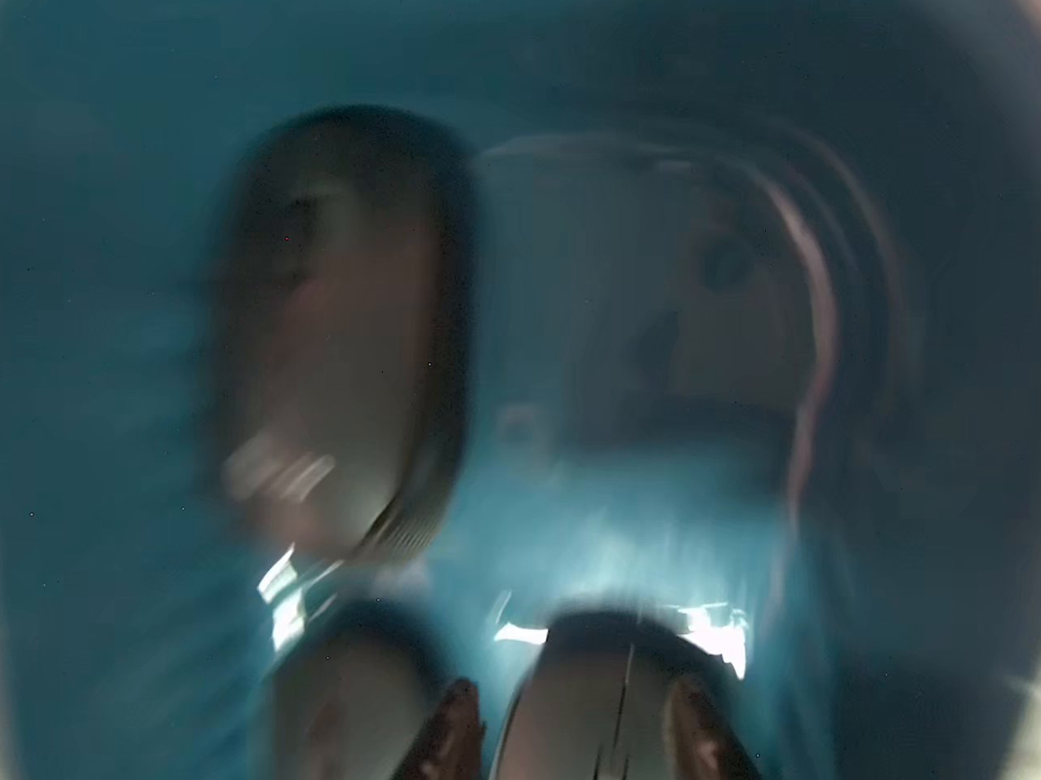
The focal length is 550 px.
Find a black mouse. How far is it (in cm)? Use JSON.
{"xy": [343, 280], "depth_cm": 11.2}
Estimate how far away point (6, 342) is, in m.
0.098
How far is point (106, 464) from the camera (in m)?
0.117
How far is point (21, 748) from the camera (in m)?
0.115
